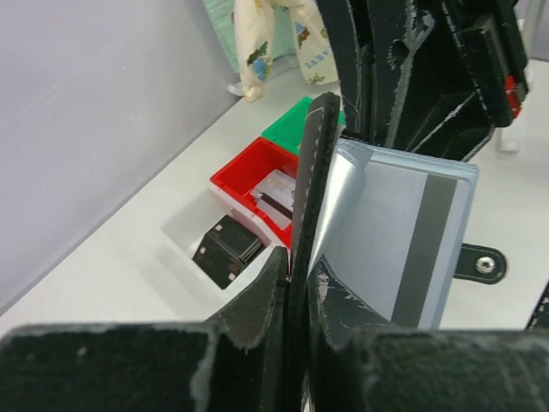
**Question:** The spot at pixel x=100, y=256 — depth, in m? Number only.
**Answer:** 0.715

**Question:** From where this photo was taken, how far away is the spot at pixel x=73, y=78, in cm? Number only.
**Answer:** 65.9

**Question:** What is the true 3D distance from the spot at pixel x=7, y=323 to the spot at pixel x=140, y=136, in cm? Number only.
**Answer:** 40.6

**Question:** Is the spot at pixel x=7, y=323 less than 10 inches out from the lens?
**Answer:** No

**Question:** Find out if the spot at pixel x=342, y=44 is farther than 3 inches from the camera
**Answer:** Yes

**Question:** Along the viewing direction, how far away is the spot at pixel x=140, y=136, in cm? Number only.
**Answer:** 78.9

